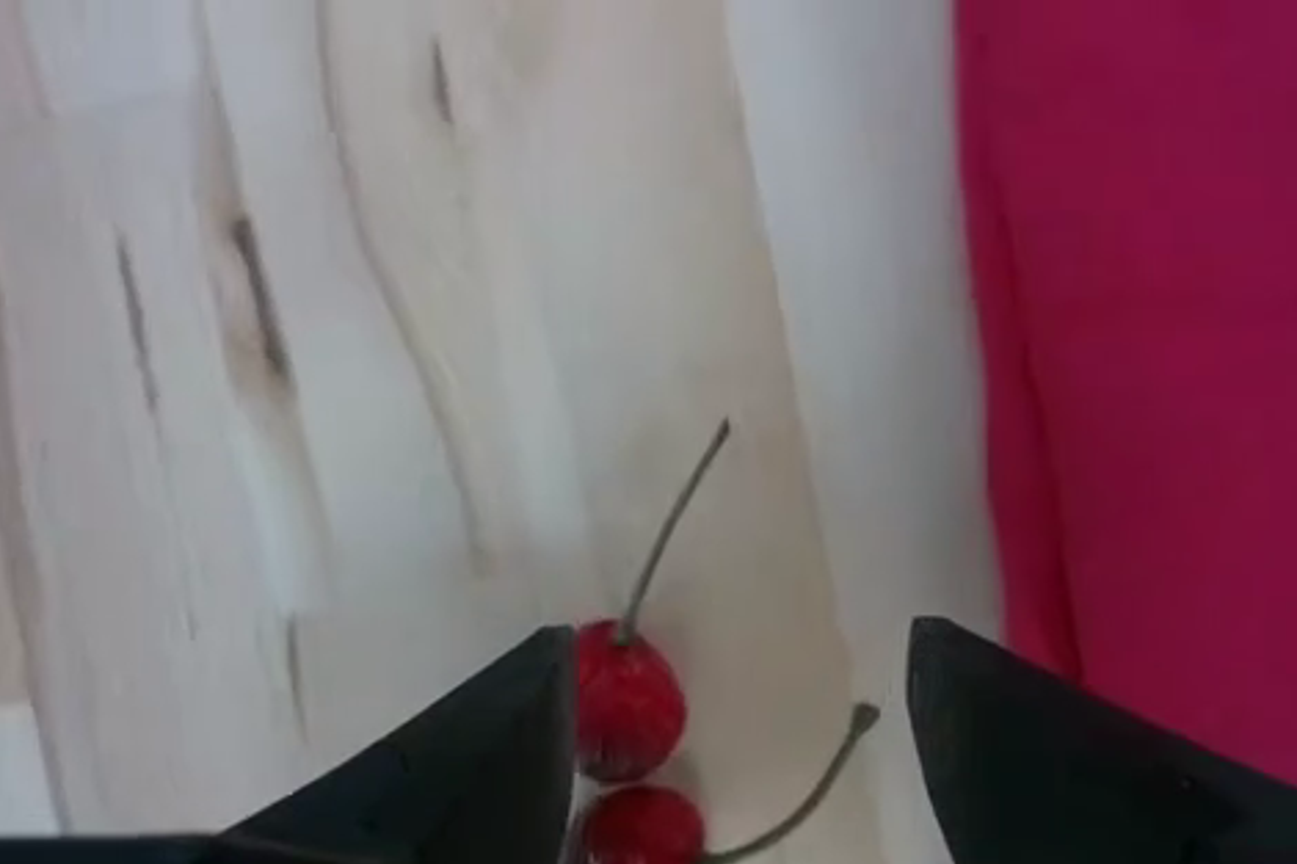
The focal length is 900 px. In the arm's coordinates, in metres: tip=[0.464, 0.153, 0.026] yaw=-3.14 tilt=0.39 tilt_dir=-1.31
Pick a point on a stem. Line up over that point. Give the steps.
Stem: at (636, 597)
Spot straight below the gripper: (739, 636)
Offset right in the image: about -0.015 m
Offset up in the image: about 0.006 m
Image right, in the arm's axes = (cos(yaw), sin(yaw)) = (cos(-3.14), sin(-3.14)) = (-1.000, -0.002)
Image up, in the arm's axes = (-sin(yaw), cos(yaw)) = (0.002, -1.000)
Move = offset right * image right + offset up * image up = -0.015 * (-1.000, -0.002) + 0.006 * (0.002, -1.000) = (0.015, -0.006) m
Goal = tip + move = (0.464, 0.153) + (0.015, -0.006) = (0.479, 0.147) m
Length of the move = sqrt(0.015^2 + (-0.006)^2) = 0.016 m
Lined up before the move (within 0.02 m)? 0.016 < 0.02, so yes
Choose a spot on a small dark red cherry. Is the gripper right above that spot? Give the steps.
Small dark red cherry: at (630, 691)
Spot straight below the gripper: (739, 636)
Offset right in the image: about -0.014 m
Offset up in the image: about -0.006 m
Image right, in the arm's axes = (cos(yaw), sin(yaw)) = (cos(-3.14), sin(-3.14)) = (-1.000, -0.002)
Image up, in the arm's axes = (-sin(yaw), cos(yaw)) = (0.002, -1.000)
Move = offset right * image right + offset up * image up = -0.014 * (-1.000, -0.002) + (-0.006) * (0.002, -1.000) = (0.014, 0.006) m
Goal = tip + move = (0.464, 0.153) + (0.014, 0.006) = (0.478, 0.159) m
Length of the move = sqrt(0.014^2 + 0.006^2) = 0.015 m
Lined up (within 0.02 m)? 0.015 < 0.02, so yes
